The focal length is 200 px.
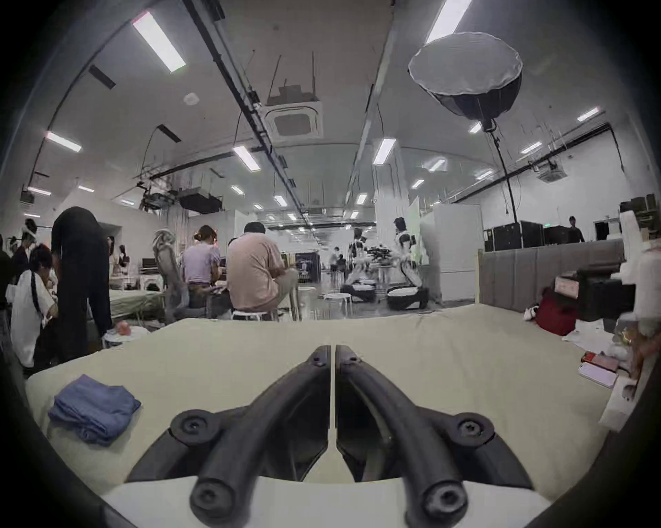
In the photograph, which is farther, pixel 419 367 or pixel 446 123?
pixel 446 123

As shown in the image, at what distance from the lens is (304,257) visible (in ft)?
24.465

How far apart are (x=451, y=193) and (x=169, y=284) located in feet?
28.659

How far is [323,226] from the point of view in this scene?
7855 millimetres

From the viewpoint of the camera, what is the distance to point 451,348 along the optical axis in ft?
1.796

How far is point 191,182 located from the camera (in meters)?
5.581

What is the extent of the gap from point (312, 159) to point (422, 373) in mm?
6974

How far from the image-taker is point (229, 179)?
649.4 cm

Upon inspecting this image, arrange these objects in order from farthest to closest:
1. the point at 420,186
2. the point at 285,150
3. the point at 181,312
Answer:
the point at 420,186 > the point at 285,150 > the point at 181,312

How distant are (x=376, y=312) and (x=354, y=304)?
71.8 centimetres

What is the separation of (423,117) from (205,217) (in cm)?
784.2

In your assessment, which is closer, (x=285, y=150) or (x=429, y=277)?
(x=429, y=277)

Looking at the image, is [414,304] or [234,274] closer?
[234,274]

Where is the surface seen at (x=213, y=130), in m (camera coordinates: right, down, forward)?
(-3.279, -3.765, 4.004)

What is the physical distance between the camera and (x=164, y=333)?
0.697m

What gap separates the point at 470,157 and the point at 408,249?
6305mm

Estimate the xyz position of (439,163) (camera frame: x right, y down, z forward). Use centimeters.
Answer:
(409.7, -384.2, 604.9)

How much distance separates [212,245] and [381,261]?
3078 mm

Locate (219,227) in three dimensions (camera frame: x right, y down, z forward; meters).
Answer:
(-3.917, -1.311, 6.132)

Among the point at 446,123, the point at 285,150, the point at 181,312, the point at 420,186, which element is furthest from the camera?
the point at 420,186

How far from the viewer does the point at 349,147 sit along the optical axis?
18.456 ft

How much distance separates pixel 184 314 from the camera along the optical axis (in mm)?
1317

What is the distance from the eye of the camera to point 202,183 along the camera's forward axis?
5809mm
